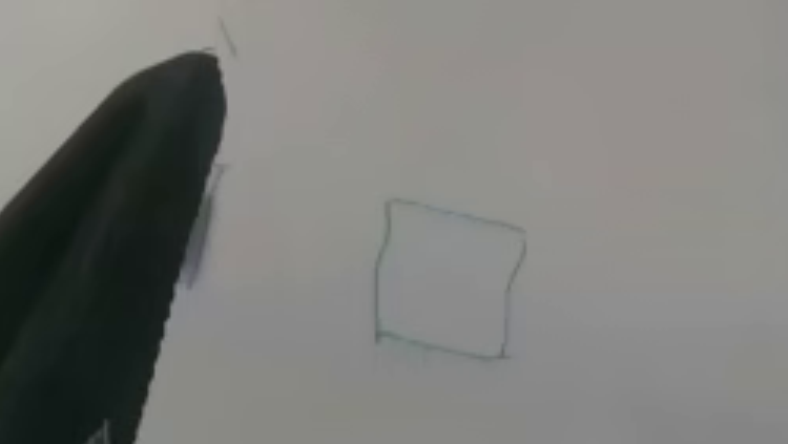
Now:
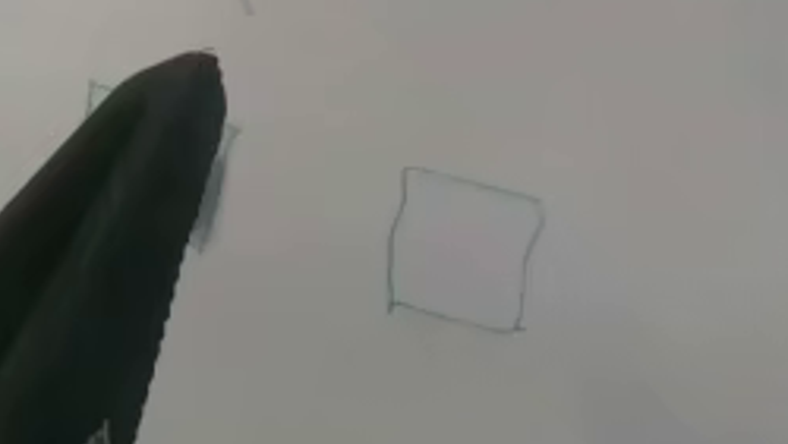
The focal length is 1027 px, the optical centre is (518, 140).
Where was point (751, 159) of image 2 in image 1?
[732, 182]
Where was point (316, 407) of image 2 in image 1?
[308, 439]
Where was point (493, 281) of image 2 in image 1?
[479, 310]
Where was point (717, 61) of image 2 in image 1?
[695, 86]
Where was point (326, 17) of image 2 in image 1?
[309, 54]
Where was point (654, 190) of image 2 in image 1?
[636, 216]
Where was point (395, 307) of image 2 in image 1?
[383, 338]
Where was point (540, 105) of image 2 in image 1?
[521, 135]
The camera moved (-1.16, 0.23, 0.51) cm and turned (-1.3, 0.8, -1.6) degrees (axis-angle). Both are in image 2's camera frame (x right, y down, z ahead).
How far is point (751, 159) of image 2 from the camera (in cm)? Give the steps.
Match in image 1: (732, 182)
Lens distortion: small
With the camera's turn undone = (732, 182) rotated by (1.3, -0.8, 1.6) degrees = (716, 164)
Disparity in x = 716 - 751 = -35 px
Pixels from centre = 716 - 518 = 198 px
Depth = (focal length * move right - pixels from centre * move ahead) / disparity = (1027 * (-1.16) - 198 * 0.51) / (-35) = (-1191.32 - 100.98) / (-35) = -1292.3 / (-35) = 36.9 cm
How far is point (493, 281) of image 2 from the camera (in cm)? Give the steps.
Match in image 1: (479, 310)
Lens distortion: small
With the camera's turn undone = (479, 310) rotated by (1.3, -0.8, 1.6) degrees = (460, 285)
Disparity in x = 460 - 493 = -33 px
Pixels from centre = 460 - 518 = -58 px
Depth = (focal length * move right - pixels from centre * move ahead) / disparity = (1027 * (-1.16) - (-58) * 0.51) / (-33) = (-1191.32 - (-29.58)) / (-33) = -1161.74 / (-33) = 35.2 cm
